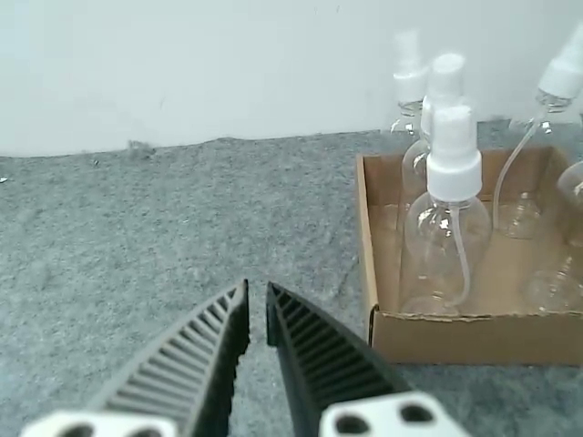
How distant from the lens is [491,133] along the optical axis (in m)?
0.44

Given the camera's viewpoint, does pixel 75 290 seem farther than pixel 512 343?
Yes

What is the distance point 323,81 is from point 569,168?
24.5cm

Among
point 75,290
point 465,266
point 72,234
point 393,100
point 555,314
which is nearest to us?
point 555,314

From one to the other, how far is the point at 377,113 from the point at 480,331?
0.30 meters

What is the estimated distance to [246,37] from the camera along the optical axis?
1.353 feet

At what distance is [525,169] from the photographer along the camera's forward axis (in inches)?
12.84

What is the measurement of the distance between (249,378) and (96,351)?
0.355ft

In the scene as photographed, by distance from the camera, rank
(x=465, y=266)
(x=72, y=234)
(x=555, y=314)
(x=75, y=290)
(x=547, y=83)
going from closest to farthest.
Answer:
1. (x=555, y=314)
2. (x=465, y=266)
3. (x=547, y=83)
4. (x=75, y=290)
5. (x=72, y=234)

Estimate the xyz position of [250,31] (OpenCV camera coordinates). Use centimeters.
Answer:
(-4.0, -18.8, 40.8)

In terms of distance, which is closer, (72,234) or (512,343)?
(512,343)

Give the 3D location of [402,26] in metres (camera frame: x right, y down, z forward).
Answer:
(0.109, -0.189, 0.402)

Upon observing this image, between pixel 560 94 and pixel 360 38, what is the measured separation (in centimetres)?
21.5

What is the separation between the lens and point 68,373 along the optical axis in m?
0.26

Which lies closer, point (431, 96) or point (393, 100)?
point (431, 96)

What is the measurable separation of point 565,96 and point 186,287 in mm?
281

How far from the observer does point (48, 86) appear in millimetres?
451

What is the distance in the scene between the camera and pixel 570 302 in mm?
265

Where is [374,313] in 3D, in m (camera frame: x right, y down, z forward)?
(0.044, 0.048, 0.214)

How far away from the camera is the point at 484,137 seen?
43.3 cm

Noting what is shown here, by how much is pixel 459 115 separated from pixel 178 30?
337 mm

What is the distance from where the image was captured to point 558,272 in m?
0.28

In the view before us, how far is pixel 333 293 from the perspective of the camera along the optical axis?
291 millimetres
